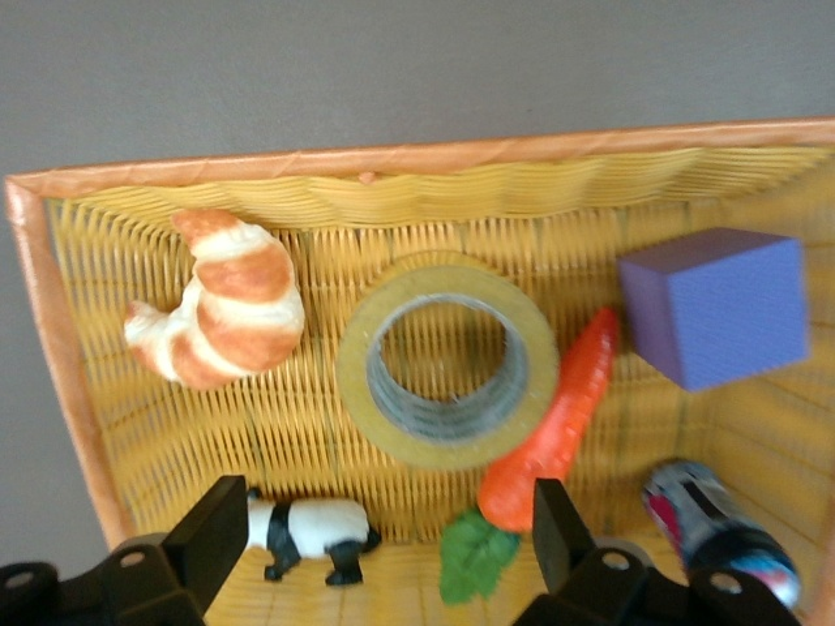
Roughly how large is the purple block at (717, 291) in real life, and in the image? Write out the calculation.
Real size ~ 8.1 cm
Edge pixels: (702, 232), (740, 379)
Size in pixels = sqrt((740 - 702)**2 + (379 - 232)**2) = 152 px
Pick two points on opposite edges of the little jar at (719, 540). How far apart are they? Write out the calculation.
Real size ~ 4.3 cm
Edge pixels: (688, 570), (747, 516)
Size in pixels = sqrt((747 - 688)**2 + (570 - 516)**2) = 80 px
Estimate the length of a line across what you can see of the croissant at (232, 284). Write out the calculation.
Real size ~ 9.3 cm
Edge pixels: (183, 385), (261, 228)
Size in pixels = sqrt((261 - 183)**2 + (385 - 228)**2) = 175 px
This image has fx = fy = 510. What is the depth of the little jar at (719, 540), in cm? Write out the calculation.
Distance from the camera = focal length * real size / size in pixels = 510 * 4.3 / 80 = 27.4 cm
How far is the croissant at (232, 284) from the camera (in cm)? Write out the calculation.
Distance from the camera = focal length * real size / size in pixels = 510 * 9.3 / 175 = 27.1 cm
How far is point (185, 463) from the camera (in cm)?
31.0
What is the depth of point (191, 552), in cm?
11.6
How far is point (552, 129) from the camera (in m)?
0.28
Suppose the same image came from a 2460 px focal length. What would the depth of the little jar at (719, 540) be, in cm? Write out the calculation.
Distance from the camera = focal length * real size / size in pixels = 2460 * 4.3 / 80 = 132.2 cm
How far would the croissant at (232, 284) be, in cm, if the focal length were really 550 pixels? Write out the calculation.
Distance from the camera = focal length * real size / size in pixels = 550 * 9.3 / 175 = 29.2 cm
